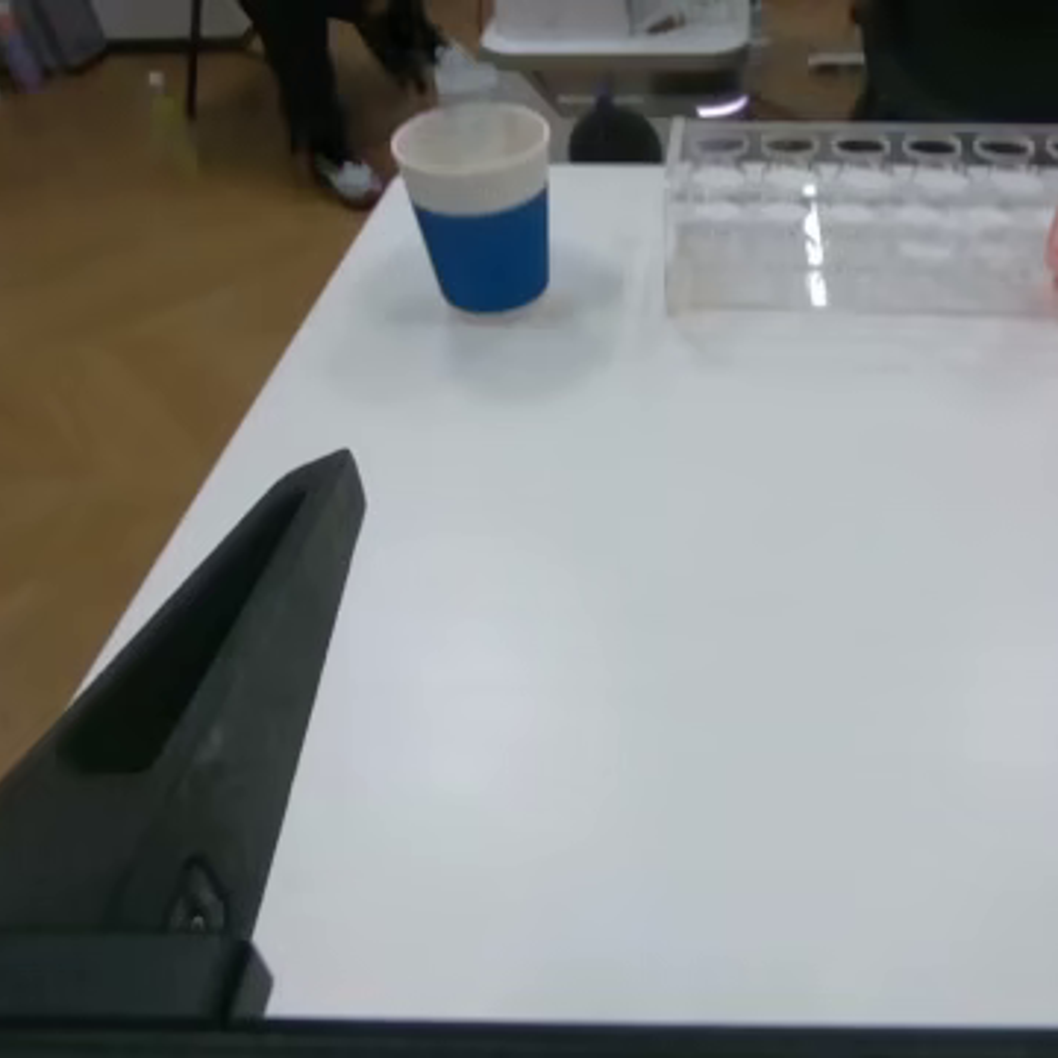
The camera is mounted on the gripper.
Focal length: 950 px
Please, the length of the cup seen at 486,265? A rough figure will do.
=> 10 cm.
